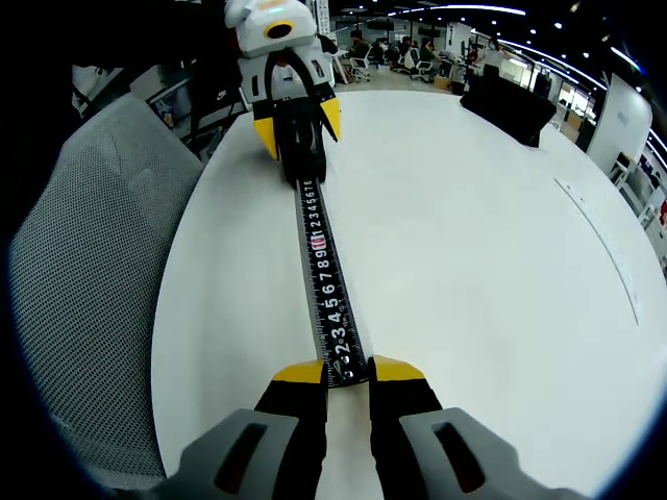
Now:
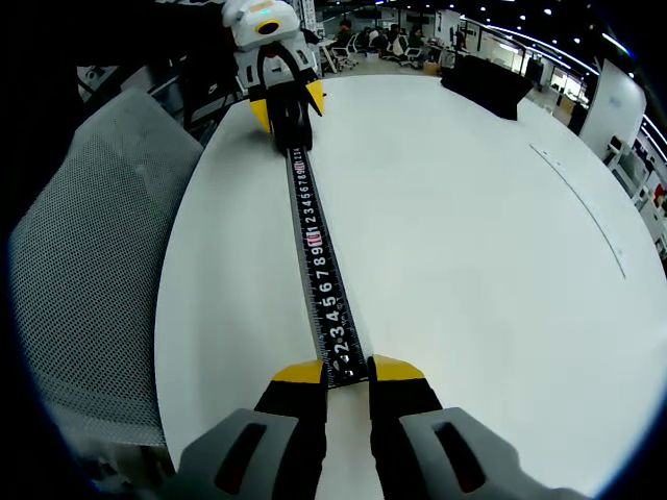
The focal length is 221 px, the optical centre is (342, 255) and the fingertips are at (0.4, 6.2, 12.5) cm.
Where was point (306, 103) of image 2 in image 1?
[320, 125]
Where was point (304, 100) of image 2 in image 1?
[318, 122]
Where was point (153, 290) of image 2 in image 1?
[151, 308]
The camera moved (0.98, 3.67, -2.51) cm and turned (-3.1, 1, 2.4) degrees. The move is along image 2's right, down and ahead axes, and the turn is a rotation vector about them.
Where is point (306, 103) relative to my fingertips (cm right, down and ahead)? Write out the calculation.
Match in image 1: (320, 125)
Lens distortion: too large to triangulate
Depth ≈ 21.1 cm
Right of the camera ≈ -4.1 cm
Down from the camera ≈ -17.8 cm
Offset = (right, down, depth) - fingertips = (-4.1, -17.8, 21.1) - (0.4, 6.2, 12.5) = (-4.5, -24.0, 8.6) cm
Between the fingers? no
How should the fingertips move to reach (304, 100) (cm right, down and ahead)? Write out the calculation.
Match in image 1: (318, 122)
Lens distortion: too large to triangulate
Depth ≈ 20.9 cm
Right of the camera ≈ -4.3 cm
Down from the camera ≈ -18.1 cm
Offset = (right, down, depth) - fingertips = (-4.3, -18.1, 20.9) - (0.4, 6.2, 12.5) = (-4.7, -24.3, 8.4) cm
Between the fingers? no
